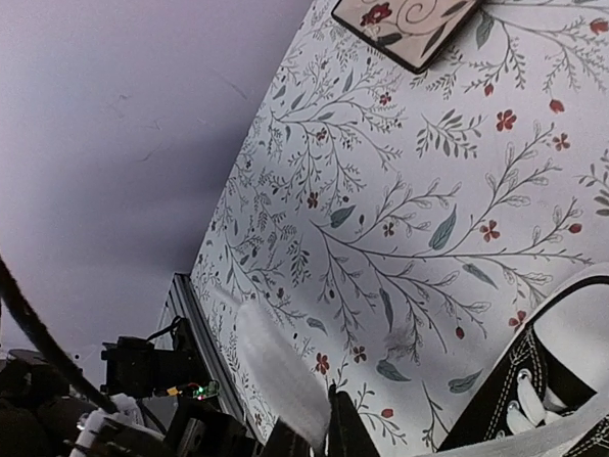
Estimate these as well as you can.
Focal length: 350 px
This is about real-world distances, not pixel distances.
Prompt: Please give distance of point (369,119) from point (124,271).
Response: The distance separating point (369,119) and point (124,271) is roughly 0.54 metres.

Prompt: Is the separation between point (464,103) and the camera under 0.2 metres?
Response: Nope.

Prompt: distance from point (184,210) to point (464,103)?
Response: Point (184,210) and point (464,103) sit about 0.52 metres from each other.

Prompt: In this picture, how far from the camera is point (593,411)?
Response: The photo places point (593,411) at a depth of 0.10 metres.

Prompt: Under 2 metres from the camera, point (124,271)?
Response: Yep.

